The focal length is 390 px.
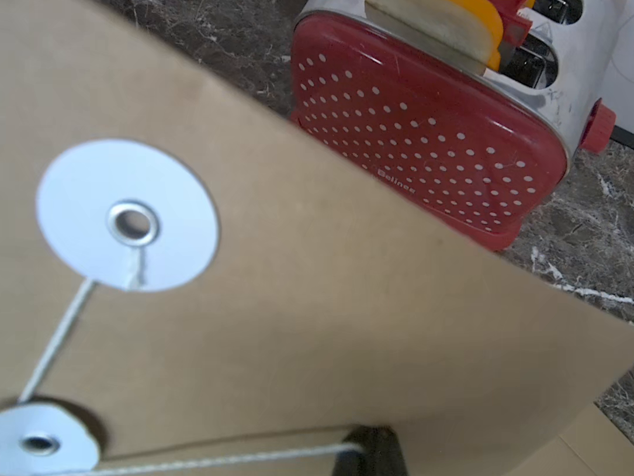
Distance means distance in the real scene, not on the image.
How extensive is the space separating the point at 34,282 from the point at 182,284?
0.080 ft

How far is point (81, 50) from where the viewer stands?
56mm

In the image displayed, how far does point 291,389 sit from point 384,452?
0.077 ft

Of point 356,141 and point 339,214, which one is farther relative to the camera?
point 356,141

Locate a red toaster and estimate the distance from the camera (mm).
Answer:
(435,113), 277 mm

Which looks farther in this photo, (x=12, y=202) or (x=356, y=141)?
(x=356, y=141)

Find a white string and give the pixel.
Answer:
(204, 462)

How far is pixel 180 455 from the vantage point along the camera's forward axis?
0.327ft

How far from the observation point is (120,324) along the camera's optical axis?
79 millimetres

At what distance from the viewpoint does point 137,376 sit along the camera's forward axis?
8.6 cm

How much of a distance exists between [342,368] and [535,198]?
0.928 feet

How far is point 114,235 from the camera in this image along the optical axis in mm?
69

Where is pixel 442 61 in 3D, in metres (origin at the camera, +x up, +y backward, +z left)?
(0.114, -0.260, -0.088)

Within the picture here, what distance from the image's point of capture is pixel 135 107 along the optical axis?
0.058m

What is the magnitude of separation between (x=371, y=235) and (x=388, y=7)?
250 mm

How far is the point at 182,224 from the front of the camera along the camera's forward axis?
0.224 feet

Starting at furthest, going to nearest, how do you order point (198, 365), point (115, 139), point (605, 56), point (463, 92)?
point (605, 56) → point (463, 92) → point (198, 365) → point (115, 139)

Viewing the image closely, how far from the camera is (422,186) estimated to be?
0.371 metres

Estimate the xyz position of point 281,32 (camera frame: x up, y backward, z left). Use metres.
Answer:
(0.244, -0.505, 0.042)
